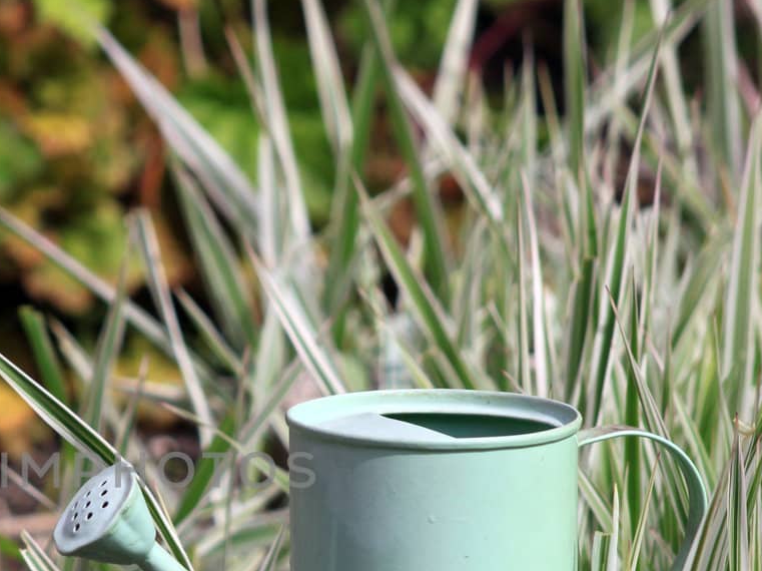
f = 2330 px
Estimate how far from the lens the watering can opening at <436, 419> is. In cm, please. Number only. 75.3
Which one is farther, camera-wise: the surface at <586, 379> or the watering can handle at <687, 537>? surface at <586, 379>
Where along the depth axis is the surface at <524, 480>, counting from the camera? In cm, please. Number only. 69.8
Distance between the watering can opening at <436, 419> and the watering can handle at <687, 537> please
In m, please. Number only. 0.090
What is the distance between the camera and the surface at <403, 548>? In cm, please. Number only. 69.9
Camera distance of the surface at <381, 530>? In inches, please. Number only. 27.6
